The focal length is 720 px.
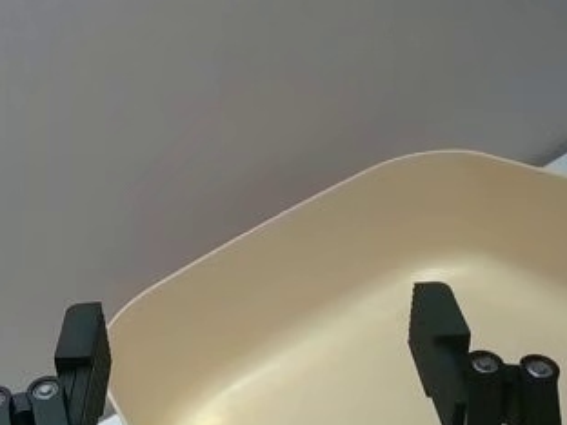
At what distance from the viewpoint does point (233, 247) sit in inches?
15.41

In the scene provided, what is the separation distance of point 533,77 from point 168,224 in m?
0.289

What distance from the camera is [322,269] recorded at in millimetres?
422

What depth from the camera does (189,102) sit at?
381 mm

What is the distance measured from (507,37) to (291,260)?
0.732 ft

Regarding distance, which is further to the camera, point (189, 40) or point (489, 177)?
point (489, 177)

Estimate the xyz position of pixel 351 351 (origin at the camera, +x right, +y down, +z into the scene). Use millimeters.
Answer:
(37, 76, 406)

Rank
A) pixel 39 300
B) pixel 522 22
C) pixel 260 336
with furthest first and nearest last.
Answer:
pixel 522 22 → pixel 260 336 → pixel 39 300

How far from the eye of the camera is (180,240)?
15.84 inches

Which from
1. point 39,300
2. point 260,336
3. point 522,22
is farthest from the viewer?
point 522,22

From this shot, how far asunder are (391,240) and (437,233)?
28mm

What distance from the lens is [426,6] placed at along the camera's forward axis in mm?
448

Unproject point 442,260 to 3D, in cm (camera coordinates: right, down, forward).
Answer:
(9.6, 2.9, 44.7)

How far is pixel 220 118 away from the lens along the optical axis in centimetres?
39.4

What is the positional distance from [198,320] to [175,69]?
5.27 inches

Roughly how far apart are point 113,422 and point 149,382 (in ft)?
0.166

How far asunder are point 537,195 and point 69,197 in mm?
243

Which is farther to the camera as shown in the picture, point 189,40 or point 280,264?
point 280,264

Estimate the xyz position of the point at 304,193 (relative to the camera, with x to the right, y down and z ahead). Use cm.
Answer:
(1.2, -1.2, 43.8)

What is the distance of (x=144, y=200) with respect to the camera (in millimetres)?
384

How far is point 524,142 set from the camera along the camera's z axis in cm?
53.1

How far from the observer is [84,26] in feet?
1.113

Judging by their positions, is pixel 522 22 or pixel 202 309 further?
pixel 522 22
